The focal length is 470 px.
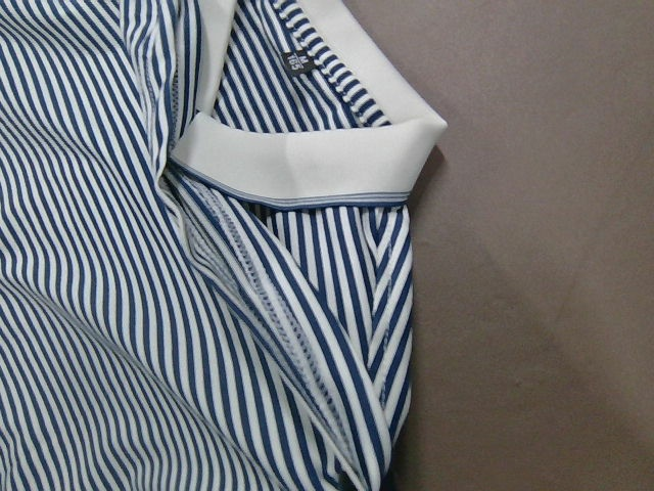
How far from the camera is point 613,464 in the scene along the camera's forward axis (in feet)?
0.628

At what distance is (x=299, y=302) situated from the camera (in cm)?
20.7

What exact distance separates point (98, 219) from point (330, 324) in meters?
0.146

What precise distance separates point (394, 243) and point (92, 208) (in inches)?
6.51

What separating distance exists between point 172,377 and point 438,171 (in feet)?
0.541

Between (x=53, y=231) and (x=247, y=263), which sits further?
(x=53, y=231)

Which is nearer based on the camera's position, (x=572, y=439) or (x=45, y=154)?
(x=572, y=439)

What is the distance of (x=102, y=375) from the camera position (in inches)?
9.75

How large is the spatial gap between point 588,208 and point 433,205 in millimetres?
66

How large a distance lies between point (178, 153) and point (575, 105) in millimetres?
192

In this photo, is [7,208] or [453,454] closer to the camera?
[453,454]

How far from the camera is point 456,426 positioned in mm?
207

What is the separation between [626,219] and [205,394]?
0.677ft

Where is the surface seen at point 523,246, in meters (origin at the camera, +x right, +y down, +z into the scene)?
(0.087, 0.001, 0.211)

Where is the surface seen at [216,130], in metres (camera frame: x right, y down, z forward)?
(-0.056, -0.057, 0.236)

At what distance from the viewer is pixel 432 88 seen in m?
0.230

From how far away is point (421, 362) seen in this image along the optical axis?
0.701ft

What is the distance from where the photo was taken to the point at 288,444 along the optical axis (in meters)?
0.214

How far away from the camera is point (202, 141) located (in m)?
0.238

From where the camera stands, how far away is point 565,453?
0.196 metres

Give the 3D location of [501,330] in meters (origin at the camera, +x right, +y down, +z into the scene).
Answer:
(0.076, 0.038, 0.208)
